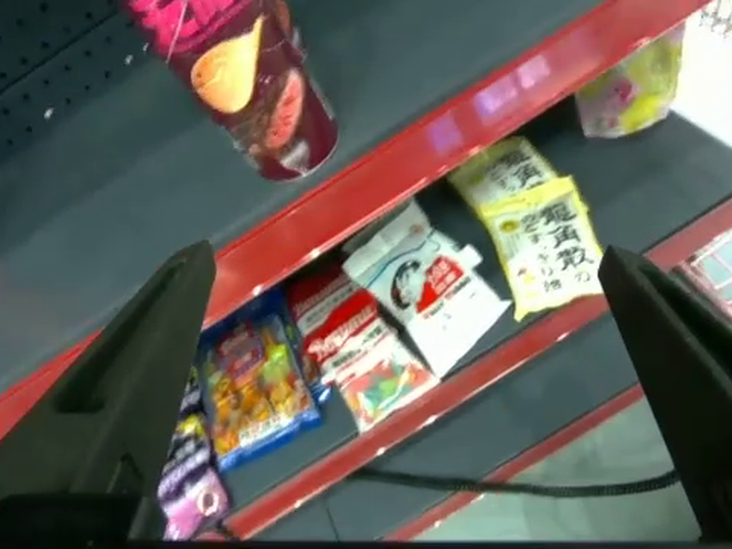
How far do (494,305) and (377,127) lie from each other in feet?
1.342

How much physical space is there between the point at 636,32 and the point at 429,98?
149 millimetres

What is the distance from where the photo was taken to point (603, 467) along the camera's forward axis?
3.207ft

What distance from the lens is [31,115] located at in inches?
20.15

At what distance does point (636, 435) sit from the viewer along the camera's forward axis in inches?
38.81

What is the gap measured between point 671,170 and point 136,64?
2.263 feet

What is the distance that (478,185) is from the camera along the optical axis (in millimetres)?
774

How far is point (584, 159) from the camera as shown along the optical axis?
29.62 inches

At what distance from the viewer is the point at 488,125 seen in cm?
33.7

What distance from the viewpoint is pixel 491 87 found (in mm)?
326

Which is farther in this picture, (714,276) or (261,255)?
(714,276)

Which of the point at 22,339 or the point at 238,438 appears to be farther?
the point at 238,438

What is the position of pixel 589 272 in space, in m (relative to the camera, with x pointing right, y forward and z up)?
(0.288, 0.644, 0.002)

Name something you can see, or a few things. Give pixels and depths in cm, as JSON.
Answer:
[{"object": "snack bags", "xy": [418, 290], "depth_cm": 69.5}]

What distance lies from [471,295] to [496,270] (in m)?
0.058

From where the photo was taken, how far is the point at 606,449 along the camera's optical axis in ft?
3.238

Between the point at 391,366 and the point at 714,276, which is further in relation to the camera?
the point at 714,276

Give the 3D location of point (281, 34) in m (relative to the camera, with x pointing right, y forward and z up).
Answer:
(-0.045, 0.271, 0.128)
